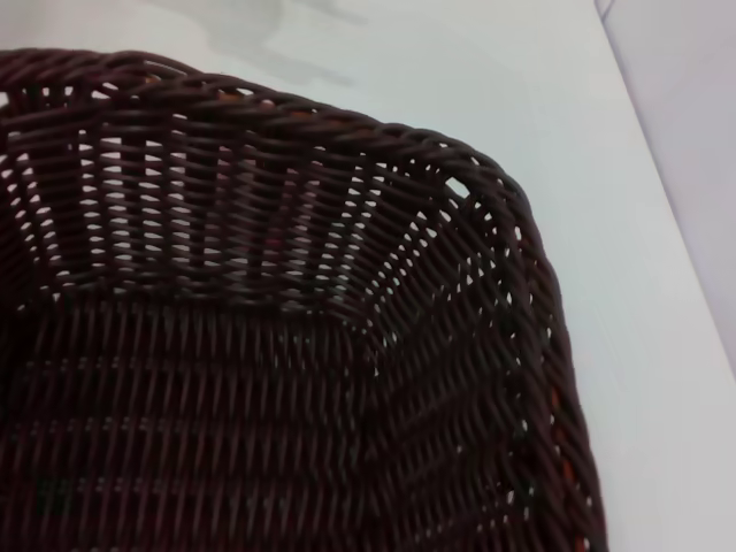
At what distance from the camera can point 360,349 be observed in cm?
30.5

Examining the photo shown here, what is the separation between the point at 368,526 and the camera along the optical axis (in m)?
0.266

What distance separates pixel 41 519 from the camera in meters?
0.239

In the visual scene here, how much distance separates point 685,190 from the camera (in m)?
0.431

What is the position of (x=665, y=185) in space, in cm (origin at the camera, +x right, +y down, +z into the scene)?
(18.7, -5.9, 45.3)

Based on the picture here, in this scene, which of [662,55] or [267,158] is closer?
[267,158]

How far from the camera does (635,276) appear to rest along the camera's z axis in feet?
1.326

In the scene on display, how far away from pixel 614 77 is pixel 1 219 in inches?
17.20

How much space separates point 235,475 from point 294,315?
73 mm

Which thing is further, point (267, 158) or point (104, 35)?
point (104, 35)

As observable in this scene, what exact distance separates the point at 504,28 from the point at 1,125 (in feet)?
1.314

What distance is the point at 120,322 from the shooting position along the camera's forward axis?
11.18 inches

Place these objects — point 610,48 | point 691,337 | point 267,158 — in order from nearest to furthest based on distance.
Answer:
point 267,158 < point 691,337 < point 610,48

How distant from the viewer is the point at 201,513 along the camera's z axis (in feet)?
0.830

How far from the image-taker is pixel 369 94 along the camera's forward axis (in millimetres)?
441

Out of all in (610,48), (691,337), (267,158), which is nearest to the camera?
(267,158)

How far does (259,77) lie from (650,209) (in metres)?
0.256

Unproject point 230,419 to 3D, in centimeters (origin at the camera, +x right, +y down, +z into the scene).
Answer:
(-5.7, 5.6, 27.4)

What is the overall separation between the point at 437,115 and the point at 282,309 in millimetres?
203

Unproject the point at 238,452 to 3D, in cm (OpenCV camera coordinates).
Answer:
(-5.3, 6.7, 26.8)

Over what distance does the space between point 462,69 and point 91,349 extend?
321 millimetres

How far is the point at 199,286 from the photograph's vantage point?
29.2 cm

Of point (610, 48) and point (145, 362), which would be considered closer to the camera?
point (145, 362)
